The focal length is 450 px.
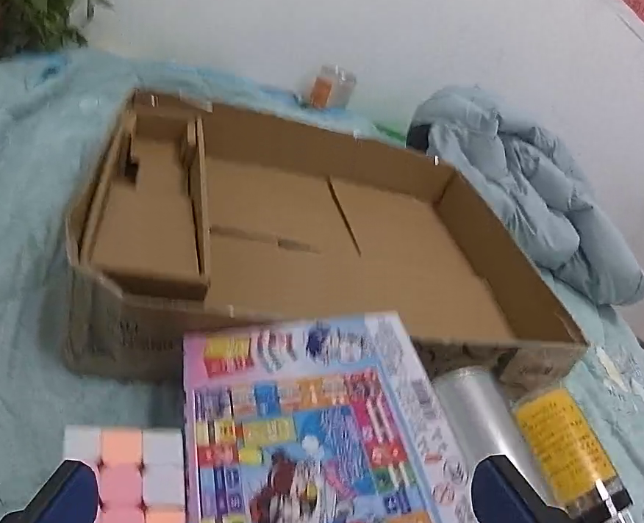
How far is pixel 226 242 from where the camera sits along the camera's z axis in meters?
0.39

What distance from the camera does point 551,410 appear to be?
0.25 metres

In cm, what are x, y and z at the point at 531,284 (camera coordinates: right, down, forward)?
(22.1, 1.8, 44.2)

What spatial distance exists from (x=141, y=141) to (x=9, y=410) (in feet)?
1.04

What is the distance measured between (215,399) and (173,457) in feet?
0.12

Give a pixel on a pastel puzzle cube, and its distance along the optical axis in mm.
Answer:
[129,495], 148 mm

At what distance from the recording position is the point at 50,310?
25.9cm

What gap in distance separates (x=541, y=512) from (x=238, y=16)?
3.416 feet

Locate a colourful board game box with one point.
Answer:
(327, 495)

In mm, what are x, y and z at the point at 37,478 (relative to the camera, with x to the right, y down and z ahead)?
(-142, 105, 173)

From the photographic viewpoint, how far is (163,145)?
0.44 m

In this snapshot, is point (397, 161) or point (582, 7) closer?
point (397, 161)

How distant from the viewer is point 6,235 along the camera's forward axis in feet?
0.95

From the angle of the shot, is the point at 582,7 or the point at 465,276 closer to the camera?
the point at 465,276

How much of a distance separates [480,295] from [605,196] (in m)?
1.29

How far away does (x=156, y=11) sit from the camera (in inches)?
33.08

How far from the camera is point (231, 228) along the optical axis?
0.41 meters

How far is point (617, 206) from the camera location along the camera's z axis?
144.6cm

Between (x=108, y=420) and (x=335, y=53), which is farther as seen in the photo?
(x=335, y=53)
